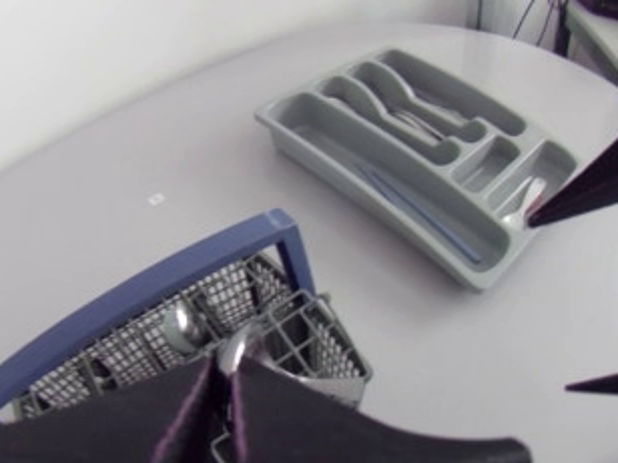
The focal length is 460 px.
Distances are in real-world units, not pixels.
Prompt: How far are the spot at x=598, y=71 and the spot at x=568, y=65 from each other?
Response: 37.4 centimeters

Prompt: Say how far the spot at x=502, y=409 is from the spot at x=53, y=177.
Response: 66.2 centimeters

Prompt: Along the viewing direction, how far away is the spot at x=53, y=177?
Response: 61.0 centimeters

